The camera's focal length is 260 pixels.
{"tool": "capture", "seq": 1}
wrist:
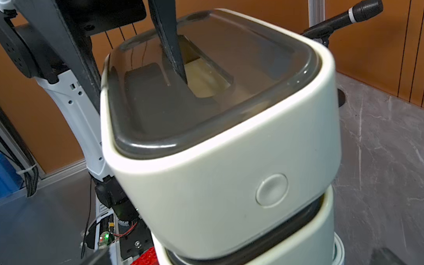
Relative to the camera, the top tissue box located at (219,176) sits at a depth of 0.105 meters.
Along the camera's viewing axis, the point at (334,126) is 0.116 meters out.
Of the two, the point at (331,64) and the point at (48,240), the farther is the point at (48,240).
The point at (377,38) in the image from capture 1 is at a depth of 0.728 meters.
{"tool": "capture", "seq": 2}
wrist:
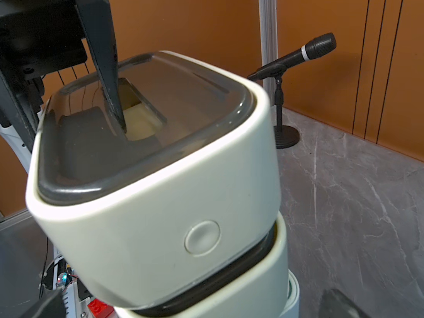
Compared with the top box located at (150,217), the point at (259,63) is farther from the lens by 0.906 meters.
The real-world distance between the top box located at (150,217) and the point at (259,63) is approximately 0.996 meters.
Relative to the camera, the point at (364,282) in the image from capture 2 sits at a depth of 0.455 meters.
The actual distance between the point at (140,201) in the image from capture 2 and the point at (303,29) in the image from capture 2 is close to 0.903 meters.
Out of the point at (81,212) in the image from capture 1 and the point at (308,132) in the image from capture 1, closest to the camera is the point at (308,132) in the image from capture 1.
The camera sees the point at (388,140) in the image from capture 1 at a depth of 0.597 meters.
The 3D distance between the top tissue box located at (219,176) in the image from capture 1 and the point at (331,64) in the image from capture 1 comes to 0.068 meters.
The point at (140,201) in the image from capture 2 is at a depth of 0.092 meters.
